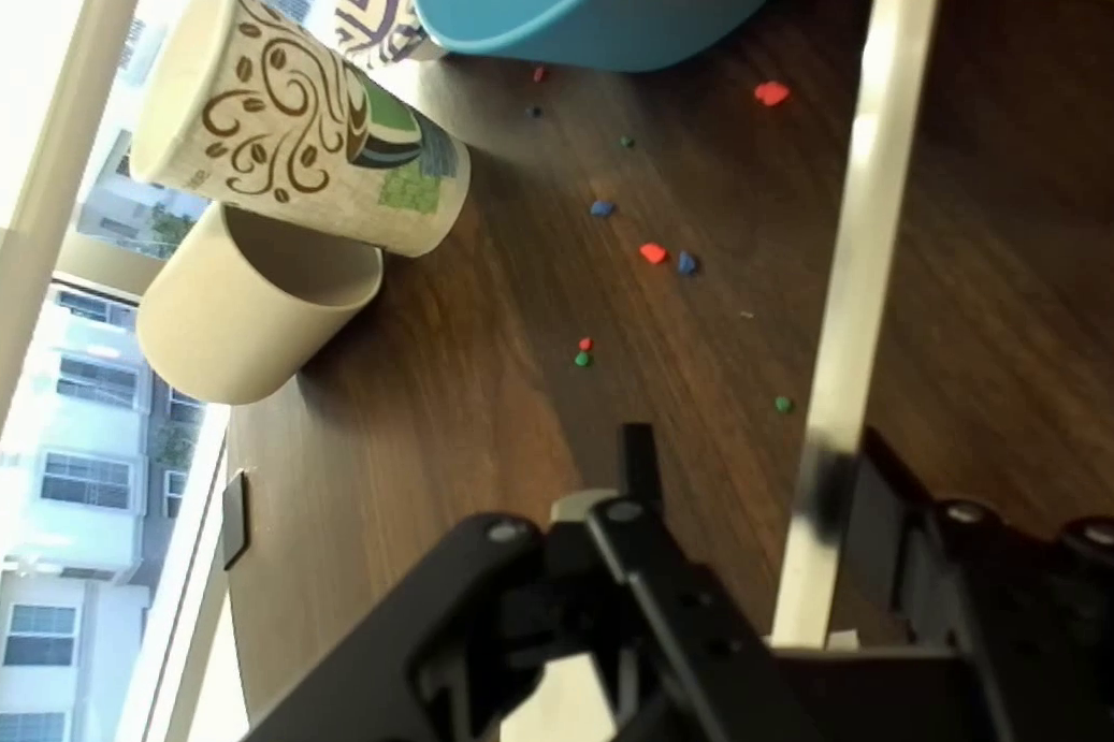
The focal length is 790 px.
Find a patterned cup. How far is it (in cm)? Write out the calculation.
Location: (272, 132)
Endpoints: (284, 219), (333, 51)
Size in pixels = √((333 − 284)² + (219 − 51)²) = 175 px
Physical size ≈ 6.6 cm
Distance from the camera = focal length × physical size / size in pixels = 790 × 6.6 / 175 = 29.8 cm
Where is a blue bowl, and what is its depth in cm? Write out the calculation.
Location: (624, 35)
Endpoints: (431, 35), (723, 35)
Size in pixels = 723 − 431 = 292 px
Physical size ≈ 9.1 cm
Distance from the camera = focal length × physical size / size in pixels = 790 × 9.1 / 292 = 24.6 cm
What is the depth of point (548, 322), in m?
0.28
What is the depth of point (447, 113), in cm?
37.7
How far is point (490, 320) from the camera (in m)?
0.31
